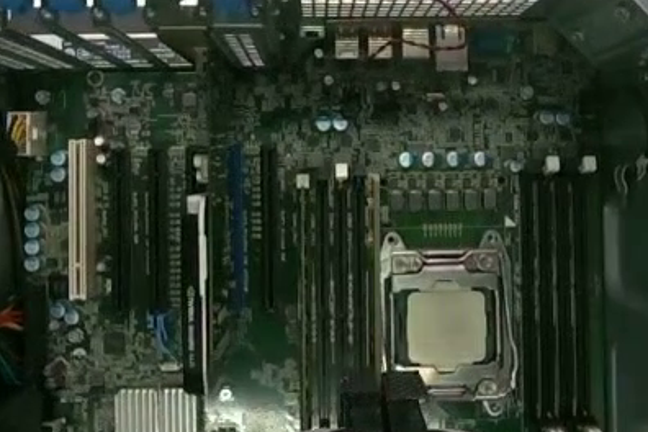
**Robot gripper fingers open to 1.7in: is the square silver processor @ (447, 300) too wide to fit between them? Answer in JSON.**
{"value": true}

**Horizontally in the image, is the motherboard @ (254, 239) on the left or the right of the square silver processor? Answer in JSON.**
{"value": "left"}

